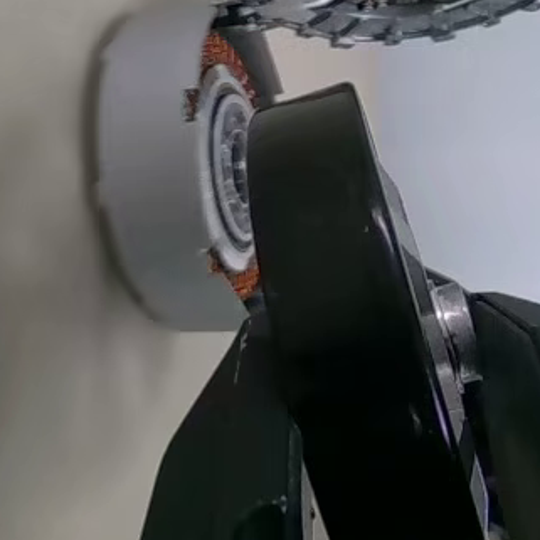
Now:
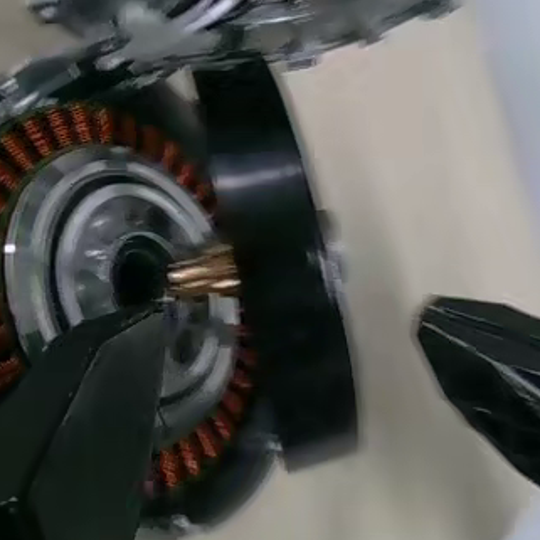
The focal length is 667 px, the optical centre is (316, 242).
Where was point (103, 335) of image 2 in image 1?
on the gripper
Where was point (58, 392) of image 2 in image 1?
on the gripper
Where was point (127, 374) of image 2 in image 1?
on the gripper
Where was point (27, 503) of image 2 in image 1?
on the gripper
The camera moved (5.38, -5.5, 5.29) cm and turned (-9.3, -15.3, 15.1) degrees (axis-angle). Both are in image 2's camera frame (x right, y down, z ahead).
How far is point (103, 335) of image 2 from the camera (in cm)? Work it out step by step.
Match in image 1: it moves with the camera, so can't triangulate
Depth ≈ 8.2 cm
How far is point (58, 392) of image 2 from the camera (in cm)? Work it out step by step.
Match in image 1: it moves with the camera, so can't triangulate
Depth ≈ 6.9 cm
